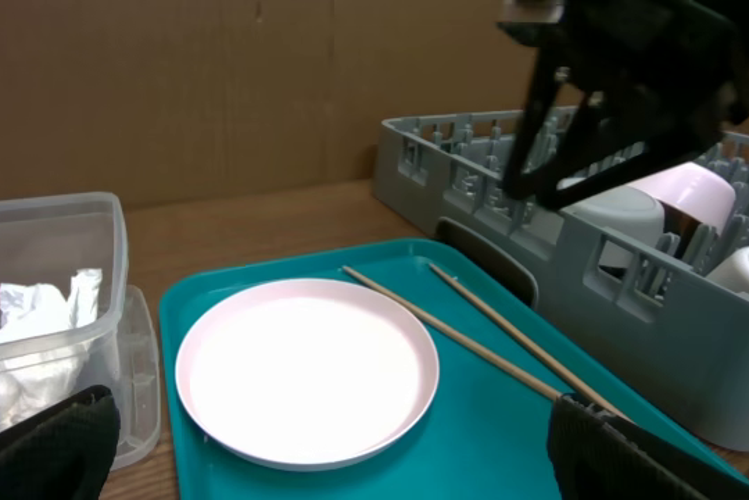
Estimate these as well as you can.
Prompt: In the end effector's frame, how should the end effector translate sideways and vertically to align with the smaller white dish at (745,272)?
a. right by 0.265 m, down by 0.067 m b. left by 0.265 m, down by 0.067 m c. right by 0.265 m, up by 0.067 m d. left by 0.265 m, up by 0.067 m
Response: a.

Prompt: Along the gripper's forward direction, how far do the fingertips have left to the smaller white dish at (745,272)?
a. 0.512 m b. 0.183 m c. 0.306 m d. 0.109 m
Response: b.

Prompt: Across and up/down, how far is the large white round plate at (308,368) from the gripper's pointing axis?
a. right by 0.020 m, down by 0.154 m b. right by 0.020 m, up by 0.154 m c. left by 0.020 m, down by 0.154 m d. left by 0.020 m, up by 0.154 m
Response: c.

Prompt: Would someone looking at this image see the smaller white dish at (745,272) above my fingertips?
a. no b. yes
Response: b.

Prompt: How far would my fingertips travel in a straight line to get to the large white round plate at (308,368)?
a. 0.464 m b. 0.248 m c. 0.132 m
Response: b.

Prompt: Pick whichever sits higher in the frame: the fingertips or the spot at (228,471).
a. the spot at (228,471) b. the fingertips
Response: b.

